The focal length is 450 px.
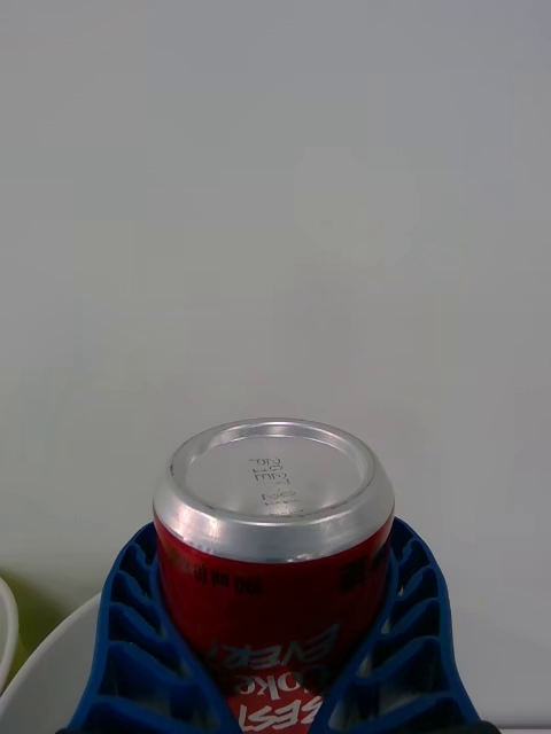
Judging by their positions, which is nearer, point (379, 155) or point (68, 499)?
point (379, 155)

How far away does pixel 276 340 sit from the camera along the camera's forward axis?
9.78 inches

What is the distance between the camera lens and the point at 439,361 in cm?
24.8

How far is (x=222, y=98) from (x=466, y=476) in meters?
0.254

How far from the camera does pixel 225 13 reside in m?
0.193

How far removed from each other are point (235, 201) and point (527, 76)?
0.140m

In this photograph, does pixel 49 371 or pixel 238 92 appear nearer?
pixel 238 92

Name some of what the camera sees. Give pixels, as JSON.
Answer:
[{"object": "can", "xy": [273, 539]}]

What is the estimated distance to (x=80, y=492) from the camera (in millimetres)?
309

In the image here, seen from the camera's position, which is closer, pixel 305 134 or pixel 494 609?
pixel 305 134

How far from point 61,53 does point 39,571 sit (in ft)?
1.140

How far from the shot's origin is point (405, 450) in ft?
0.908

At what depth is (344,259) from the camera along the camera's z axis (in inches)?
8.98

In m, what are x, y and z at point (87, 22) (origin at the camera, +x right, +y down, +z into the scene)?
(-0.081, -0.154, 0.196)

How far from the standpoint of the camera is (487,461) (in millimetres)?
278

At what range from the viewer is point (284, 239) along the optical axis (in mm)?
226

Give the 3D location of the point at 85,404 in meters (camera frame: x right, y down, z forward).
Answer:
(-0.113, 0.021, 0.275)

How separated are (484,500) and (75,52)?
13.23 inches
